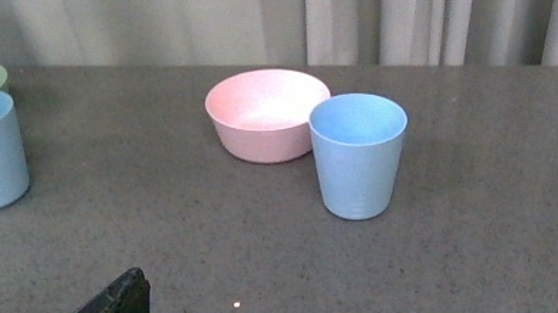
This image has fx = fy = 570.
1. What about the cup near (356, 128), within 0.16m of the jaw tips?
no
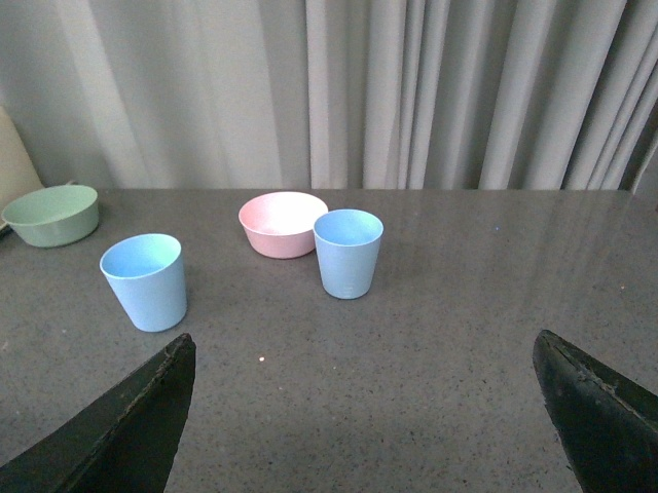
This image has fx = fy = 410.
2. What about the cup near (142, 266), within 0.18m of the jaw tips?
no
